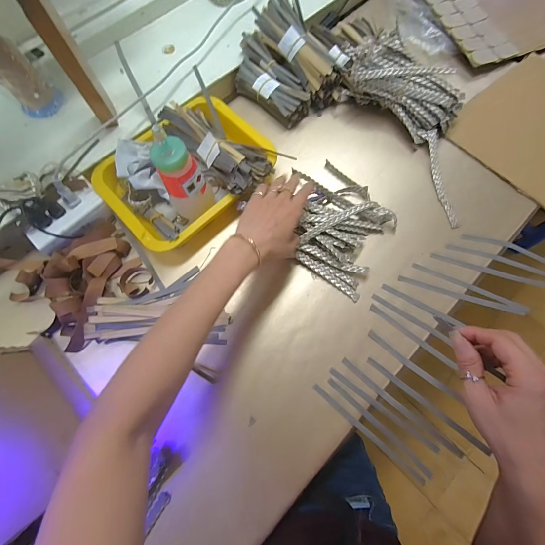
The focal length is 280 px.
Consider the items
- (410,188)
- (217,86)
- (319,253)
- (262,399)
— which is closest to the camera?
(262,399)

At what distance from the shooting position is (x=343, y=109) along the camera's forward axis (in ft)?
1.743

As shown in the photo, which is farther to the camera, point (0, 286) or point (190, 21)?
point (190, 21)

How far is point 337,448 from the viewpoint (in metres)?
0.363

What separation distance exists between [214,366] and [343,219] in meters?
0.287

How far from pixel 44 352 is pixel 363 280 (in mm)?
465

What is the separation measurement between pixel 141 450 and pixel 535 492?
0.331 meters

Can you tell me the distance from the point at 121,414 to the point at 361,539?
336mm

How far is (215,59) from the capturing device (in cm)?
53.5

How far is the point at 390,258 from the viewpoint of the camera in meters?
0.437

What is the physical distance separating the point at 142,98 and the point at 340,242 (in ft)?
1.314

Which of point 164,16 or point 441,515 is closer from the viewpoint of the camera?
point 164,16

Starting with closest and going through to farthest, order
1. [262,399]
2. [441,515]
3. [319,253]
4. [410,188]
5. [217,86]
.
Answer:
1. [262,399]
2. [319,253]
3. [410,188]
4. [217,86]
5. [441,515]

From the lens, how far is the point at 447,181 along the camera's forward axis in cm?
48.4

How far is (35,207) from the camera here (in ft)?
1.355

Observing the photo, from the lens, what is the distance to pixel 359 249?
0.448 metres

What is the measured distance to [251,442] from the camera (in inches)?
14.48

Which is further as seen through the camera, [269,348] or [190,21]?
[190,21]

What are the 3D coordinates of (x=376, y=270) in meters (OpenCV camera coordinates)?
(0.159, -0.003, 0.433)

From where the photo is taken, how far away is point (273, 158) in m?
0.455

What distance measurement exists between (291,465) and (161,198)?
433mm

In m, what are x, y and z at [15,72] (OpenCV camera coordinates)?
(-0.391, -0.304, 0.429)

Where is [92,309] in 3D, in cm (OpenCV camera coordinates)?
(-24.6, 5.1, 38.6)
